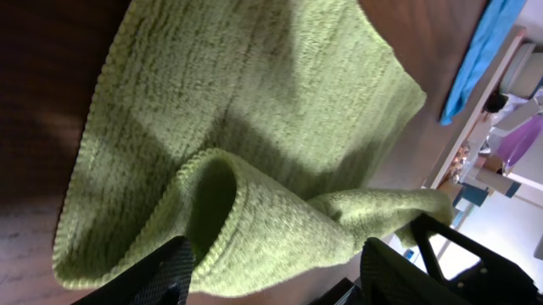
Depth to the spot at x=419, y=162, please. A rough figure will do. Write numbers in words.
fifty-seven centimetres
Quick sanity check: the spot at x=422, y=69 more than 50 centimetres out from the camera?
no
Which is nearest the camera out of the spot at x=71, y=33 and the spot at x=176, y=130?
the spot at x=71, y=33
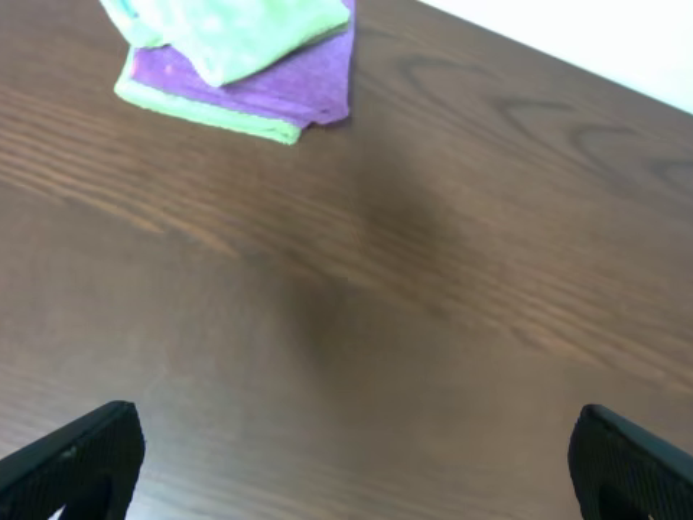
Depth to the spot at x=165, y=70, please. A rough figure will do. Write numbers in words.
thirty-six centimetres
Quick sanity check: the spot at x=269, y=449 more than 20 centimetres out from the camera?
yes
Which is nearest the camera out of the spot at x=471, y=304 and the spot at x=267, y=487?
the spot at x=267, y=487
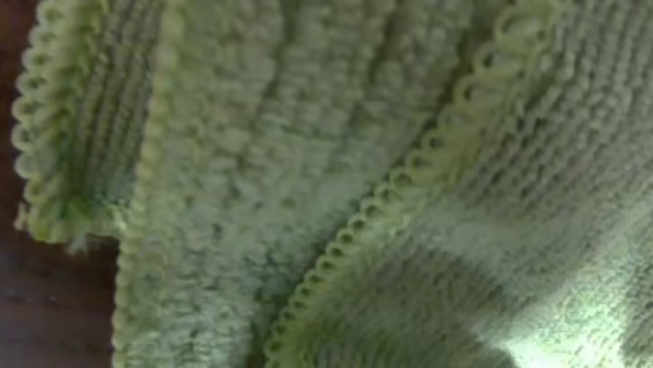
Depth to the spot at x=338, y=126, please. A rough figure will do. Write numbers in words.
seven centimetres
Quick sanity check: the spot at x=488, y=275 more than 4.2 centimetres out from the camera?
yes
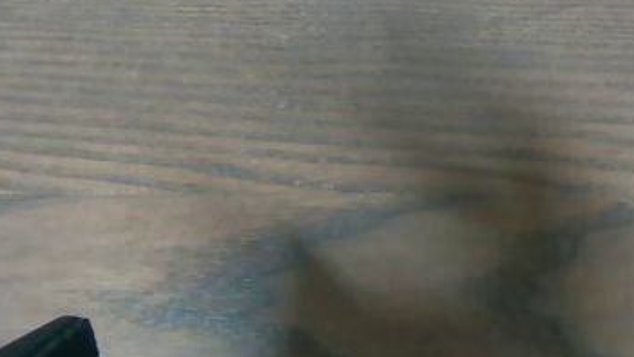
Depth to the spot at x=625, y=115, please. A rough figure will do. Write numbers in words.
twenty-one centimetres
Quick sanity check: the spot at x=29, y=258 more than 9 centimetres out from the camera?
yes
